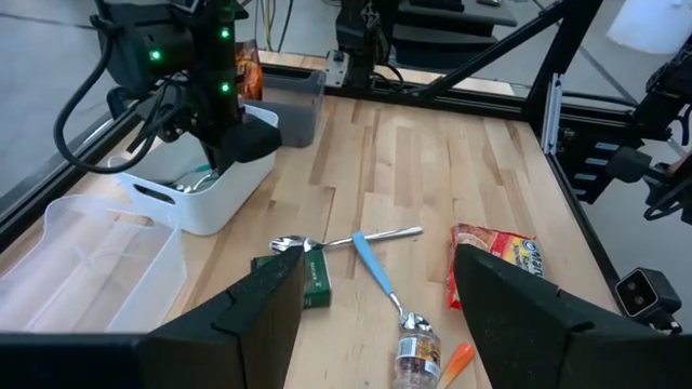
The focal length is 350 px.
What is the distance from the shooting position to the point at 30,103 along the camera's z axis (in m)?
2.228

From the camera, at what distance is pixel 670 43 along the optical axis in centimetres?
320.7

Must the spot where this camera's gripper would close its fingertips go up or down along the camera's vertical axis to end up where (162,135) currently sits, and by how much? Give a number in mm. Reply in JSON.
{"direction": "up", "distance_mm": 86}

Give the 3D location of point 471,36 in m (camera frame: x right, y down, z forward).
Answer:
(0.396, -0.521, 1.121)

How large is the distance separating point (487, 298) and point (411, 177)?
483 mm

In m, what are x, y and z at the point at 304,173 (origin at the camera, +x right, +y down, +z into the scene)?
(-0.070, -0.038, 0.547)

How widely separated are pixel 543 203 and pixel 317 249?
0.366 metres

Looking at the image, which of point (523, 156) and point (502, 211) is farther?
point (523, 156)

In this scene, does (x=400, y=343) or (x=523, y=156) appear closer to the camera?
(x=400, y=343)

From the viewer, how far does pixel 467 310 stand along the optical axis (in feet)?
0.317

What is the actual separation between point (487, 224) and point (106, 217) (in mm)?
513

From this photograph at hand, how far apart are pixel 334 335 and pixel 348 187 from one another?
0.232 metres

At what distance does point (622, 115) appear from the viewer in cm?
73.3

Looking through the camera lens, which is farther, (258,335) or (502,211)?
(502,211)

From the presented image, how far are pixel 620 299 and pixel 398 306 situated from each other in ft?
0.874

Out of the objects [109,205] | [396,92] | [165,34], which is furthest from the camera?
[396,92]

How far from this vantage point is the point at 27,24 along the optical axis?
308.7 centimetres

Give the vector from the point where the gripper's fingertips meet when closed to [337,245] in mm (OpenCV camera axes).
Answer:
(-24, 42, 340)

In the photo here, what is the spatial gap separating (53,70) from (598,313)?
3463 mm

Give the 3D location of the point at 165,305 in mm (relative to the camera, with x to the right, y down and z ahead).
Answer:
(-191, 112, 362)

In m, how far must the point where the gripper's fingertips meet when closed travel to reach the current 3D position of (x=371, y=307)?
0.299

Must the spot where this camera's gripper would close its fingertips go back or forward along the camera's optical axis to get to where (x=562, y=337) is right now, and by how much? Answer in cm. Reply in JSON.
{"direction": "back", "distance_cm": 4.9}

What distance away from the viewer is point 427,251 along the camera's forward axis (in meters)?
0.455

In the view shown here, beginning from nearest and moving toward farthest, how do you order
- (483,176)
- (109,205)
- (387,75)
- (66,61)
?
1. (109,205)
2. (483,176)
3. (387,75)
4. (66,61)

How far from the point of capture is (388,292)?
40.1 centimetres

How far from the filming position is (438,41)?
1145mm

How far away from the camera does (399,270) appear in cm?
42.9
